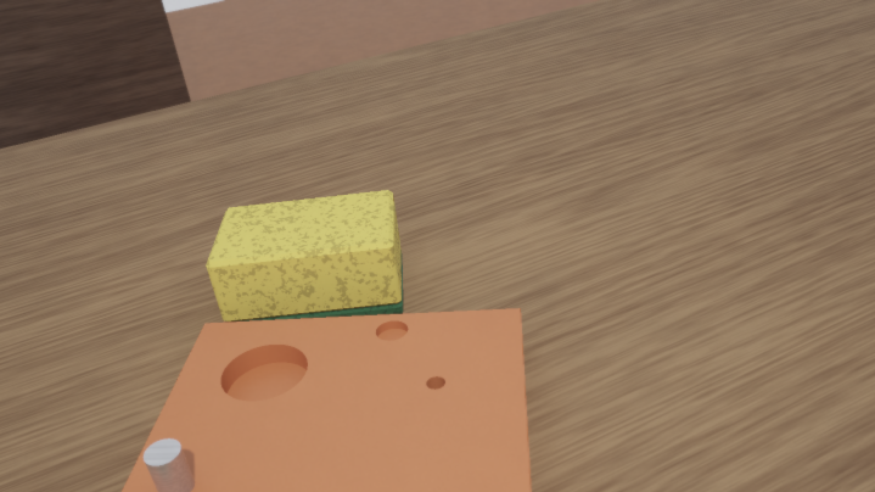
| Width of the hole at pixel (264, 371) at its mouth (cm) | 3 |
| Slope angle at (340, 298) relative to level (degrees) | 90 |
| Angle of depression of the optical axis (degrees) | 31 |
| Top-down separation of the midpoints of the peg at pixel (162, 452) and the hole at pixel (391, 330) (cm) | 10 |
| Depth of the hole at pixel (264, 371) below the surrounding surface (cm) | 1 |
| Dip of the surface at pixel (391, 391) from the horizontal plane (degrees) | 0 |
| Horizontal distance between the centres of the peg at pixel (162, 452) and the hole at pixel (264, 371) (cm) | 6 |
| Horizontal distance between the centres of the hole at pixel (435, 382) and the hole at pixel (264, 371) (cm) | 7 |
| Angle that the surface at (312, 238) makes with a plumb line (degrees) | 90 |
